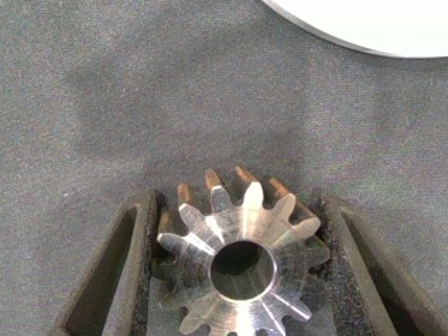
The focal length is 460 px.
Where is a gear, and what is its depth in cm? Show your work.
Pixel: (248, 298)
Opposite edges: (159, 237), (306, 282)
Size in the image = √((306 - 159)² + (282 - 237)²) = 154 px
Actual size ≈ 3.8 cm
Distance from the camera = focal length × actual size / size in the image = 460 × 3.8 / 154 = 11.4 cm
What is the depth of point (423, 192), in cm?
13.0
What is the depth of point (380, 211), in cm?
13.0
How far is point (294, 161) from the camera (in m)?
0.12
